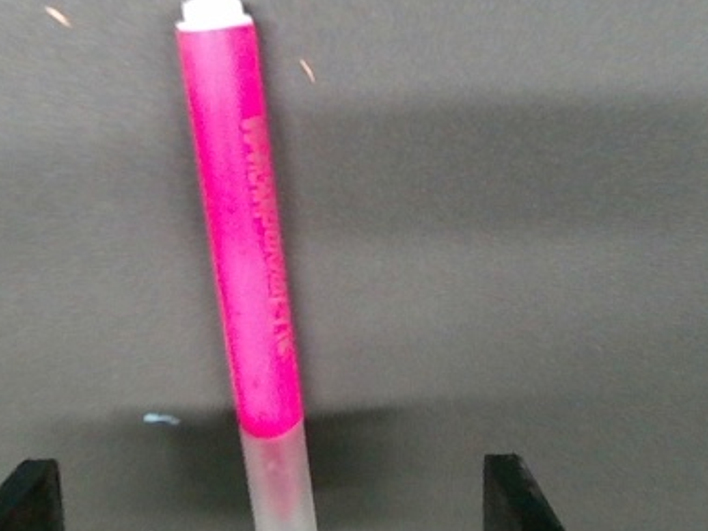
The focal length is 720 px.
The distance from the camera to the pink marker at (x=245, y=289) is 16.2 centimetres.
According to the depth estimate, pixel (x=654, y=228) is 17.4 centimetres from the camera.
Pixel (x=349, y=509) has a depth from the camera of 19.5 centimetres.
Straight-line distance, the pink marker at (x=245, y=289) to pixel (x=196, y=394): 3.7 centimetres.
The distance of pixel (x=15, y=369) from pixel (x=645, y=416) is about 16.0 centimetres.
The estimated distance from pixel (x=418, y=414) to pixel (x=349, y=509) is 3.3 centimetres.
